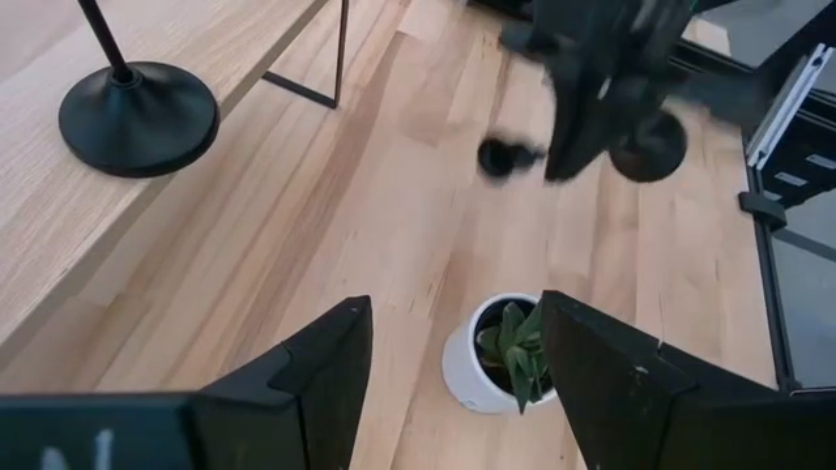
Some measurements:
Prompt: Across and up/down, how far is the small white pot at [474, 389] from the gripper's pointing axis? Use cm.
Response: The gripper should go 2.6 cm right and 14.4 cm down.

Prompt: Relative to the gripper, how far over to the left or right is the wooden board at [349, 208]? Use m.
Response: From here, 0.076 m left.

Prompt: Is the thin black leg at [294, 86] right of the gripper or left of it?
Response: Left, no doubt.

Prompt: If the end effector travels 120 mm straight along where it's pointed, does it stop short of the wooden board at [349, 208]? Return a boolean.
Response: true

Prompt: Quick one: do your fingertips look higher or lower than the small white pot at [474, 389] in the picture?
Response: The fingertips are higher in the picture.

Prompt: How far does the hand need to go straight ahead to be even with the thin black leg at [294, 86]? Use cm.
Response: Approximately 35.9 cm.

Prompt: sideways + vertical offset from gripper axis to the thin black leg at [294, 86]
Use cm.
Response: To line the gripper up with the thin black leg at [294, 86] in its own frame, it should move 14.1 cm left and 5.5 cm up.

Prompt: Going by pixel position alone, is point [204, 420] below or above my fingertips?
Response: Point [204, 420] appears below the fingertips in the image.

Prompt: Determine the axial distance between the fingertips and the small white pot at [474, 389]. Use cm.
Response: About 14.4 cm.

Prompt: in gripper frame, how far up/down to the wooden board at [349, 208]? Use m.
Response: The up/down offset of the wooden board at [349, 208] from the tool axis, in gripper coordinates, is 0.049 m down.

